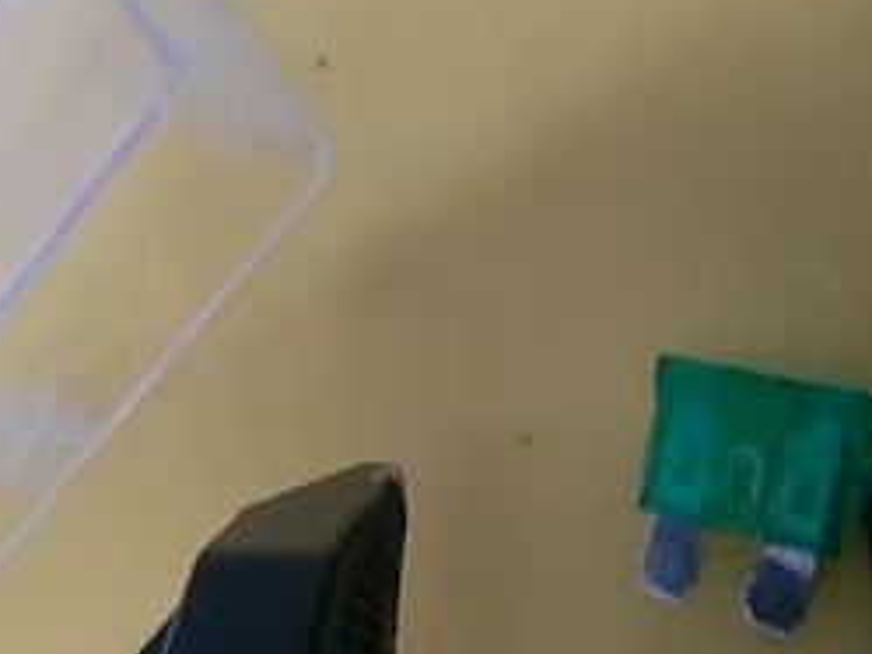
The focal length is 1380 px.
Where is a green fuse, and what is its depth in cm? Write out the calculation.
Pixel: (765, 456)
Edge pixels: (646, 479), (849, 517)
Apparent size = sqrt((849 - 646)^2 + (517 - 479)^2) = 207 px
True size ≈ 1.5 cm
Distance = focal length * true size / apparent size = 1380 * 1.5 / 207 = 10.0 cm
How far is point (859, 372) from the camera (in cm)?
10.3
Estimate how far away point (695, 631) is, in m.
0.105
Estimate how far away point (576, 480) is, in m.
0.115
